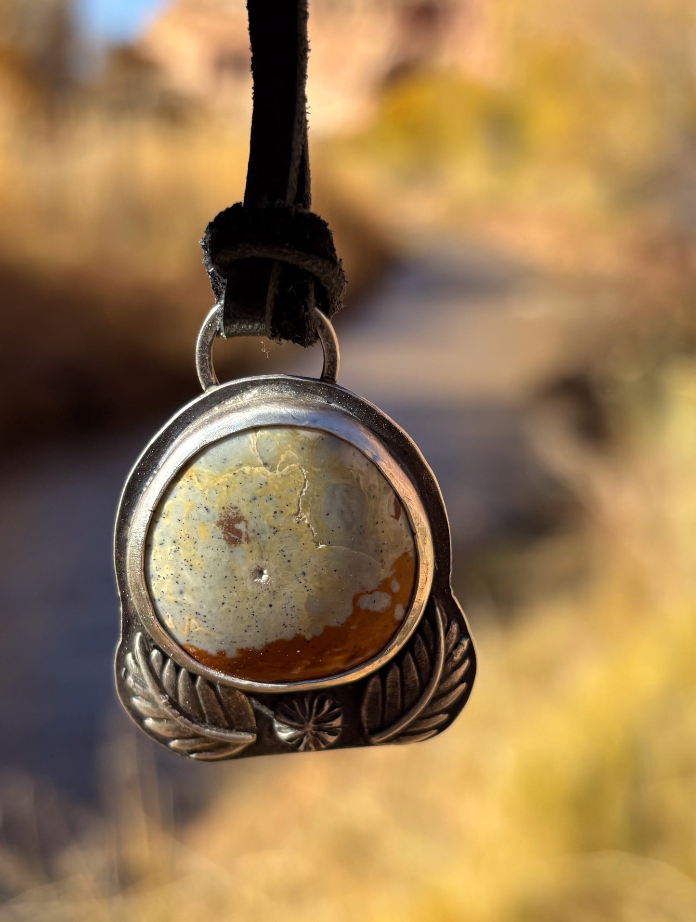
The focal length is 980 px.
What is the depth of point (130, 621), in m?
0.096
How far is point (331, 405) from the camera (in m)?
0.092
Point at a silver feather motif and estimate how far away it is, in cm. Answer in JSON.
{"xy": [418, 683], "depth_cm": 9.6}
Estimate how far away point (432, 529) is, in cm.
9.5
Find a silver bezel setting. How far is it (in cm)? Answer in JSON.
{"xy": [317, 704], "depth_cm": 9.6}
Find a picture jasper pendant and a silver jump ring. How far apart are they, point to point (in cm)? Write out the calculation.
Picture jasper pendant: pixel (285, 572), depth ≈ 9.0 cm
Silver jump ring: pixel (216, 332), depth ≈ 9.7 cm
Difference across the image ≈ 2.4 cm
Depth difference = 9.7 − 9.0 = 0.7 cm
Total distance = √(difference across the image² + depth difference²) = √(2.4² + 0.7²) = 2.5 cm
